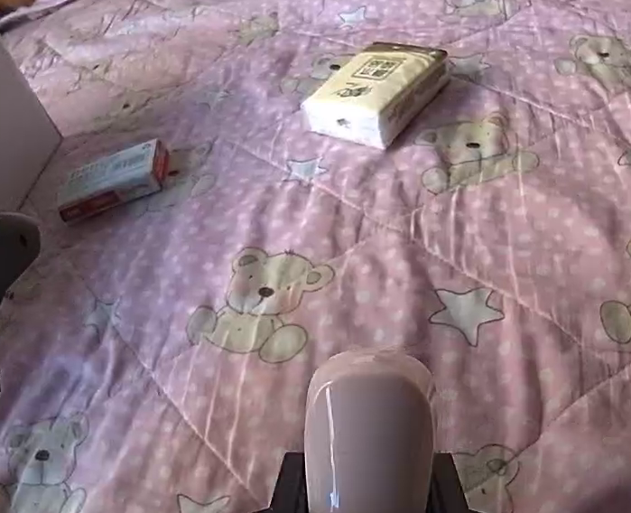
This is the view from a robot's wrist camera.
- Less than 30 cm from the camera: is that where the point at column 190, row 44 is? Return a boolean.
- false
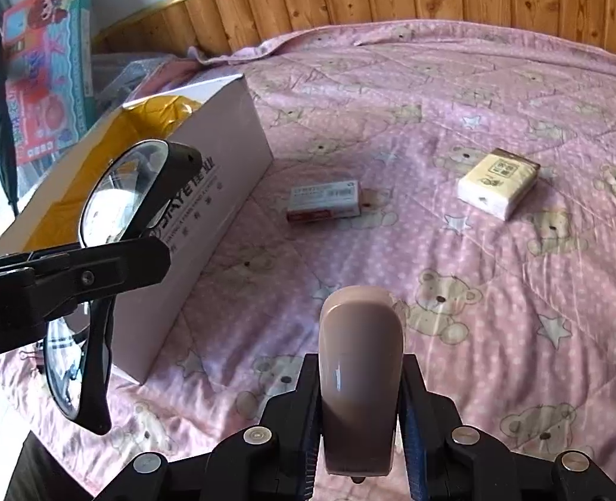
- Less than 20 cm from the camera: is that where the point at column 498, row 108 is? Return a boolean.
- false
